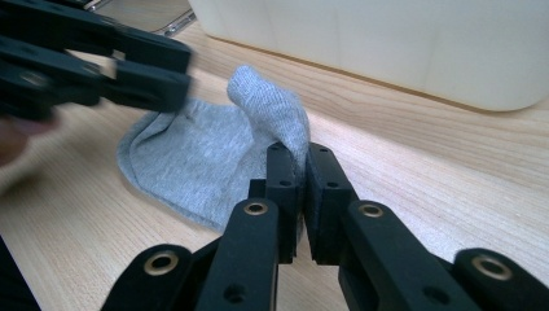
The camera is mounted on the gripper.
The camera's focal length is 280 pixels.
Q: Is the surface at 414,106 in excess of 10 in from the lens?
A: no
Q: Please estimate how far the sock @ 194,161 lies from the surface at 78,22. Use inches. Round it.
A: 4 in
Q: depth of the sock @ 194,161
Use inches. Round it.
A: 7 in
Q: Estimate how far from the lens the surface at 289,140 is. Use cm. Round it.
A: 10 cm
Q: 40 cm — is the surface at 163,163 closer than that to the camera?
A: yes
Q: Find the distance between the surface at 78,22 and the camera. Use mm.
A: 150 mm
